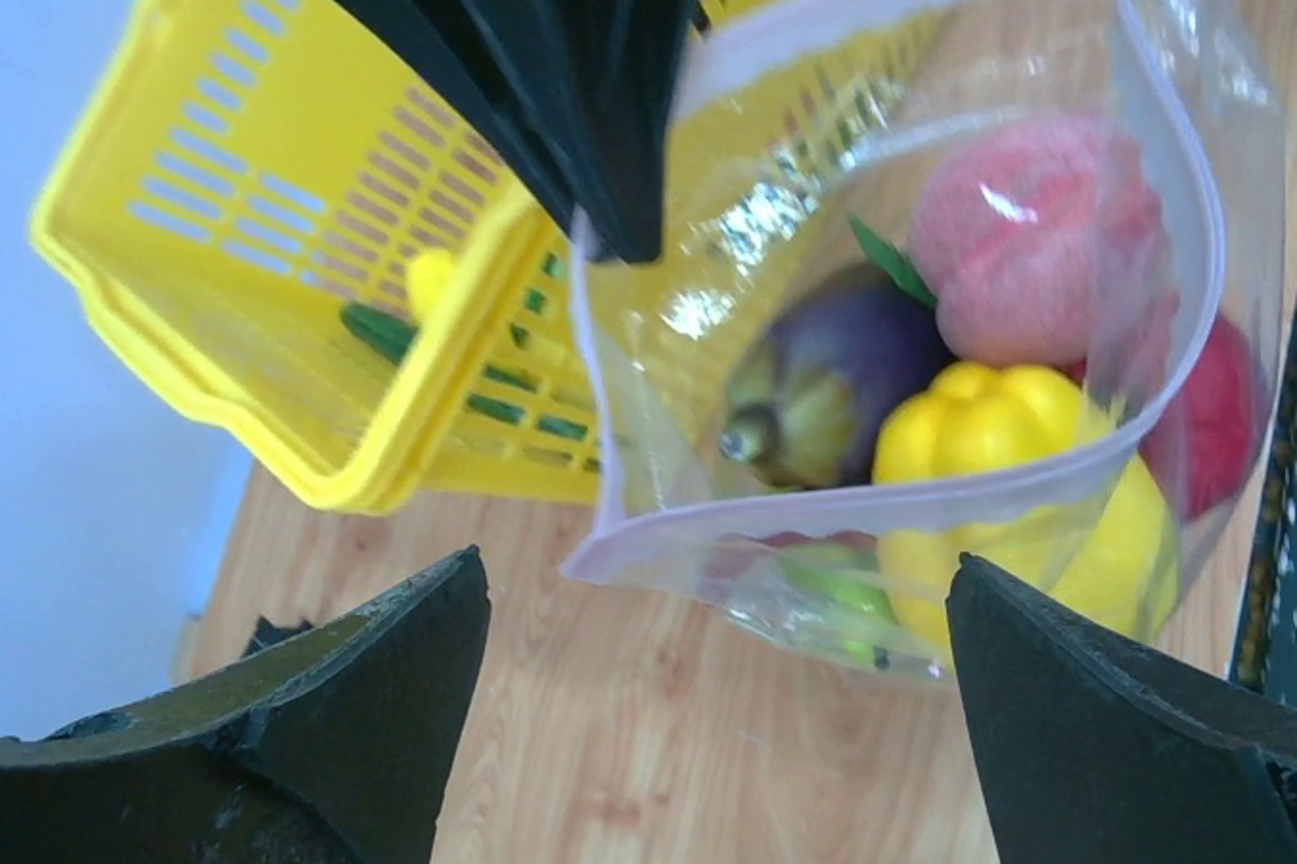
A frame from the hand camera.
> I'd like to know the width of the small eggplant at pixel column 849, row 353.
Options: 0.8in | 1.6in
1.6in
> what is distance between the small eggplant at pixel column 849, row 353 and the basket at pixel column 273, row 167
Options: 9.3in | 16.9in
16.9in
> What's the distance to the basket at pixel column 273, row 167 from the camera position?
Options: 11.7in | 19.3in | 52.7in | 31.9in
19.3in
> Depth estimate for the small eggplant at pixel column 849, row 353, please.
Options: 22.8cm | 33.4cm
22.8cm
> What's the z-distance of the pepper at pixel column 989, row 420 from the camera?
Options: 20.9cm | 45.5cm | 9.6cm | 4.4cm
20.9cm
